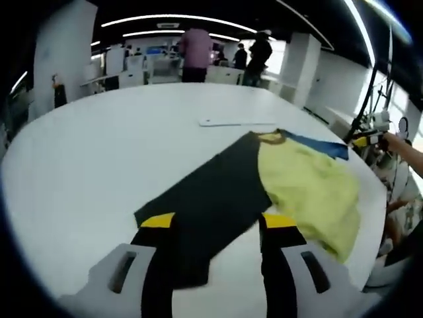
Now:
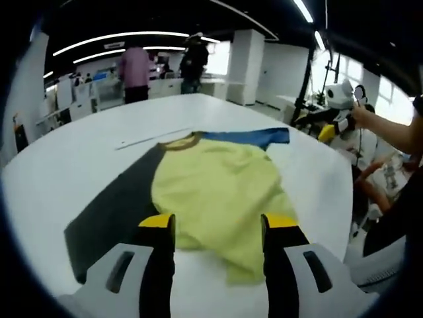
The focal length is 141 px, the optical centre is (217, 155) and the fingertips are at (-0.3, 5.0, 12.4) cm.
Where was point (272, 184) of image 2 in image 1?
[358, 194]
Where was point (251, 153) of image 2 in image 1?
[331, 163]
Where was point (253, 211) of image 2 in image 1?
[344, 213]
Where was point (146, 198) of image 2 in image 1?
[257, 185]
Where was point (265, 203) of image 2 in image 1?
[351, 210]
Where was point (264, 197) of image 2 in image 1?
[351, 205]
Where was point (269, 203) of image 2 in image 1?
[352, 210]
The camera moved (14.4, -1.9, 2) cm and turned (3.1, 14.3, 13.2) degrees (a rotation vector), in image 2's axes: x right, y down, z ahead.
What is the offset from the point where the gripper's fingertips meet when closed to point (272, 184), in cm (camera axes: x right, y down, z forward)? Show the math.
Match in image 1: (358, 194)
Lens distortion: too large to triangulate
Estimated depth ≈ 18.5 cm
Right of the camera ≈ 7.8 cm
Down from the camera ≈ 4.1 cm
Offset = (right, down, depth) − fingertips = (7.8, 4.1, 18.5) − (-0.3, 5.0, 12.4) = (8.1, -0.9, 6.1) cm
Would the fingertips close on that exact spot? no
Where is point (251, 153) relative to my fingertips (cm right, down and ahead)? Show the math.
Match in image 1: (331, 163)
Lens distortion: too large to triangulate
Estimated depth ≈ 36.9 cm
Right of the camera ≈ 9.2 cm
Down from the camera ≈ -0.6 cm
Offset = (right, down, depth) − fingertips = (9.2, -0.6, 36.9) − (-0.3, 5.0, 12.4) = (9.5, -5.6, 24.5) cm
Would the fingertips close on that exact spot? no
